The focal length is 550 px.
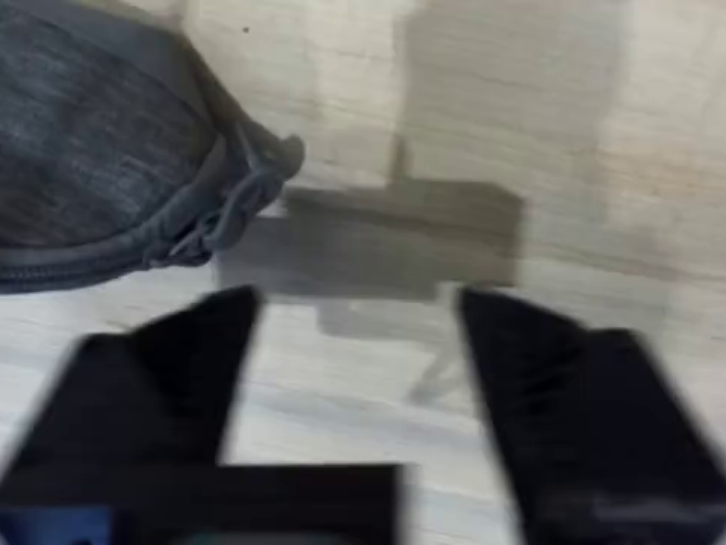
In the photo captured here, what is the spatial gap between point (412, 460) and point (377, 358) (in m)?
0.068

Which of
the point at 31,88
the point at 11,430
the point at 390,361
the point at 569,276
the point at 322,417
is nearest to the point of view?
the point at 31,88

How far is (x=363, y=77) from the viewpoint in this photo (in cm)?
18.1

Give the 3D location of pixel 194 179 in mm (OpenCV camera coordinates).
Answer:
(-48, -27, 156)

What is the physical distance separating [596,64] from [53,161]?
0.159 metres

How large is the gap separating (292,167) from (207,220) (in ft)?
0.149

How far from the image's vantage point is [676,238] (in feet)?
0.660

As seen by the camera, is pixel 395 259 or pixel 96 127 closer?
pixel 96 127

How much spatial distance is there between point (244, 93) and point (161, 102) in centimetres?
3.7

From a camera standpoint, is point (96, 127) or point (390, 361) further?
point (390, 361)

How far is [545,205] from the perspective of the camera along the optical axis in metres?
0.199

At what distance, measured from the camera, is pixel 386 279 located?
0.222 meters

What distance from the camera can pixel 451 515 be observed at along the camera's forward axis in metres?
0.298

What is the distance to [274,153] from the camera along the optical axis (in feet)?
0.649

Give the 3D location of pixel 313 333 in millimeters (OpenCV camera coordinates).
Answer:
(-22, 27, 241)

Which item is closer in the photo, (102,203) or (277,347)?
(102,203)

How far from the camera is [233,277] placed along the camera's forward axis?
229mm

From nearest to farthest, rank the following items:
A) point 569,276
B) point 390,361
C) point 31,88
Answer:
point 31,88
point 569,276
point 390,361

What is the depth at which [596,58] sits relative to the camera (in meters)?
0.171

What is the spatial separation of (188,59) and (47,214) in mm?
74

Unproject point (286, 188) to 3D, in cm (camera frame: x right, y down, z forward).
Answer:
(-2.8, -3.1, 20.5)

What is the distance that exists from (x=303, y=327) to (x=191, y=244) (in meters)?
0.084

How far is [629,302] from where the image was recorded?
0.712ft
